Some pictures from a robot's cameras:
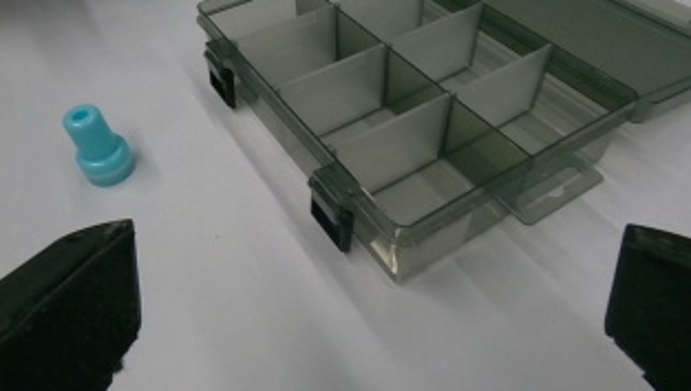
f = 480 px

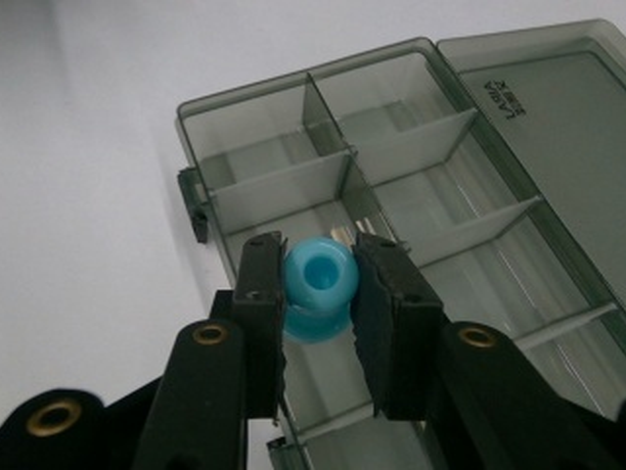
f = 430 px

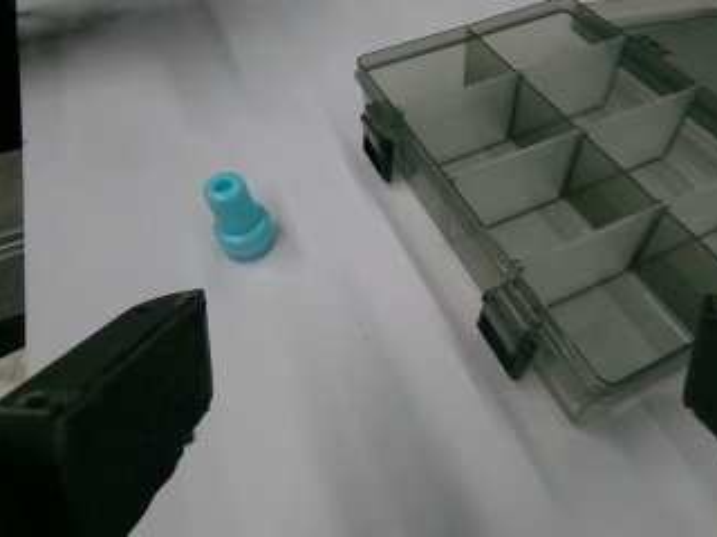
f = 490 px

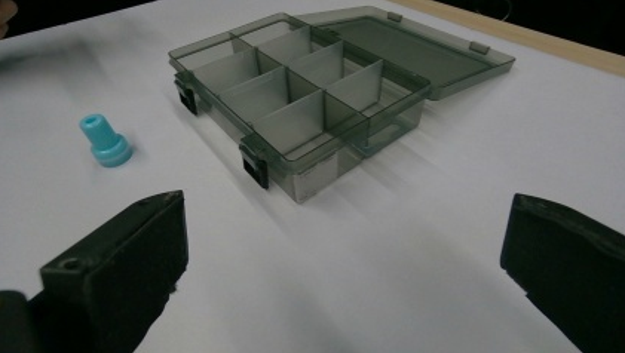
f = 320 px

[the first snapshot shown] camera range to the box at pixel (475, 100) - 22.9 cm.
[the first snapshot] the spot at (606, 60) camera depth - 29.0 cm.
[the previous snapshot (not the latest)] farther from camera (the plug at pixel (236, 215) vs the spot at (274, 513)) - The plug at pixel (236, 215).
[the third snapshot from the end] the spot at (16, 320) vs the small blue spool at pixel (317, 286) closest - The small blue spool at pixel (317, 286).
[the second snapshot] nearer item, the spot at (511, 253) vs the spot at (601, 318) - The spot at (601, 318).
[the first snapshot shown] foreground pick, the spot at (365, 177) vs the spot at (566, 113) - The spot at (365, 177).
